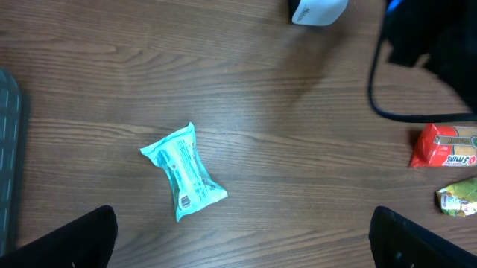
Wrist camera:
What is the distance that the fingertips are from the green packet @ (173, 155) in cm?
The gap between the jaw tips and the green packet @ (173, 155) is about 27.2 centimeters.

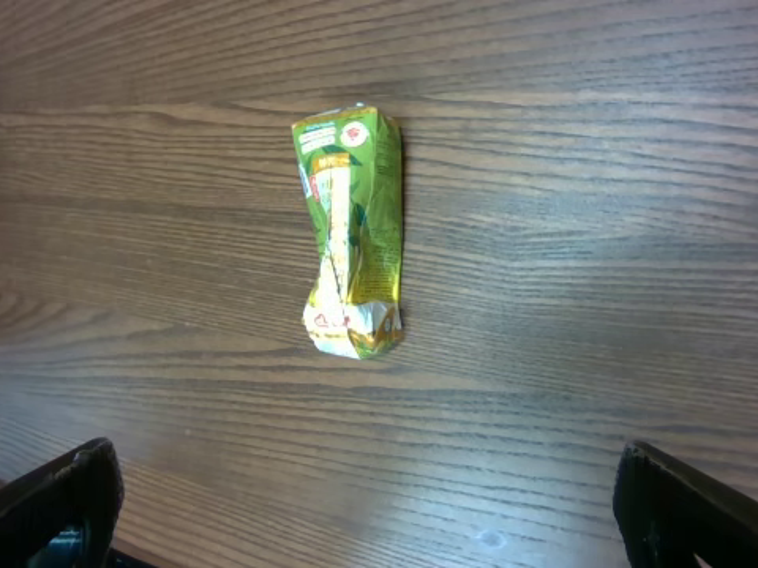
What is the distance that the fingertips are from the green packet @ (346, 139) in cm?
The gap between the jaw tips and the green packet @ (346, 139) is about 21.2 centimeters.

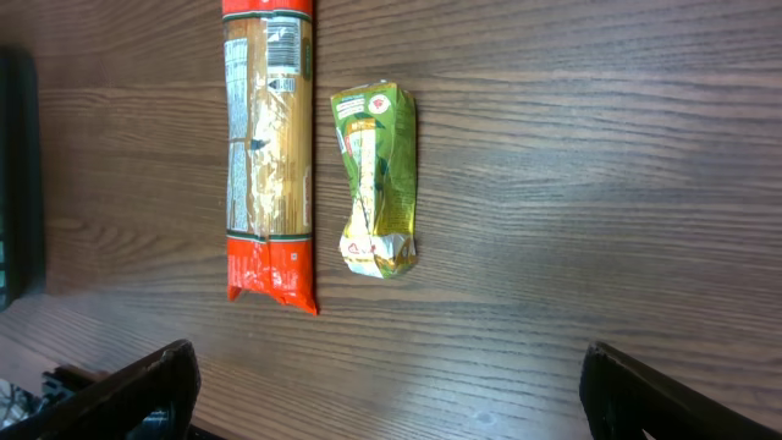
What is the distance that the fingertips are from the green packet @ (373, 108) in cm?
The gap between the jaw tips and the green packet @ (373, 108) is about 21.1 centimeters.

